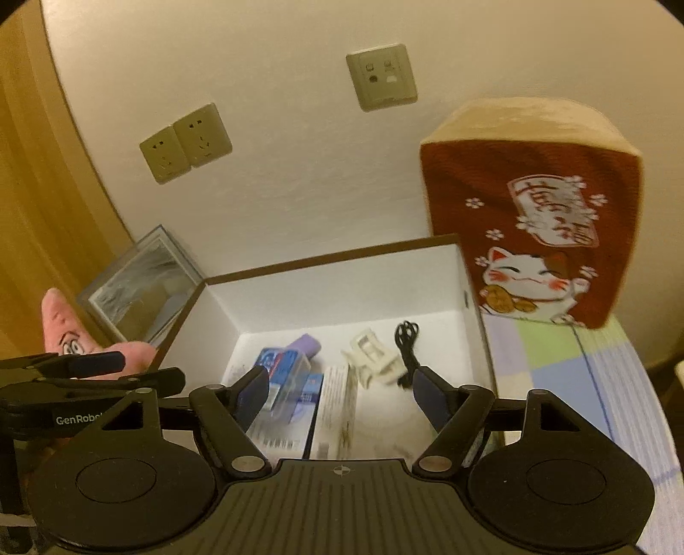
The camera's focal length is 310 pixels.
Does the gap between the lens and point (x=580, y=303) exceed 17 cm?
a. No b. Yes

b.

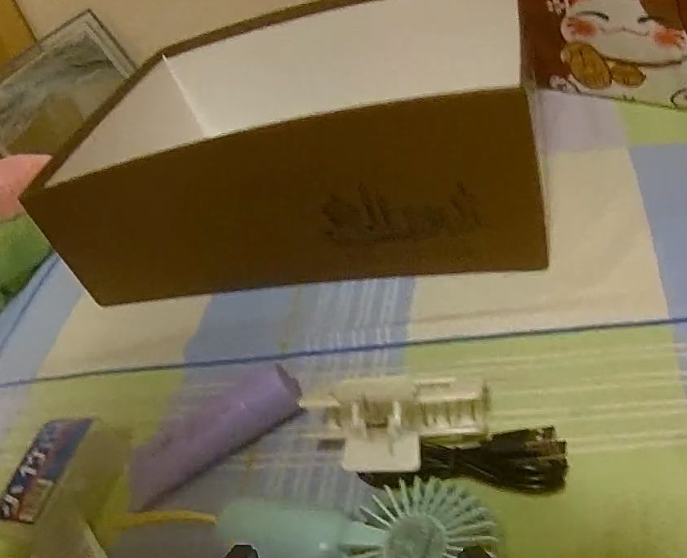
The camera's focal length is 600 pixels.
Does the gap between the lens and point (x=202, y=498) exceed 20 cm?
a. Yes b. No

a.

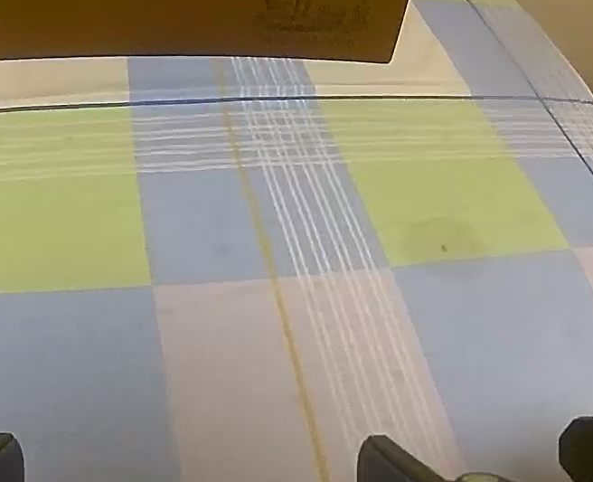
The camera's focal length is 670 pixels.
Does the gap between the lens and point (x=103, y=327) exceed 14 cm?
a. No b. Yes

b.

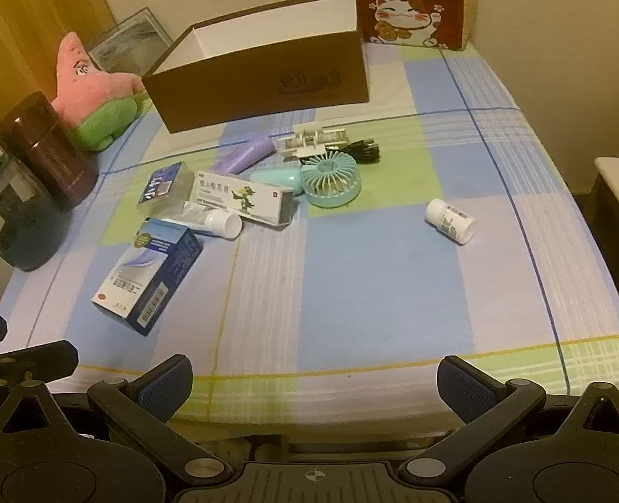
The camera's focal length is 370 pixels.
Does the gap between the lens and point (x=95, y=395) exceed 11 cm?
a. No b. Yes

a.

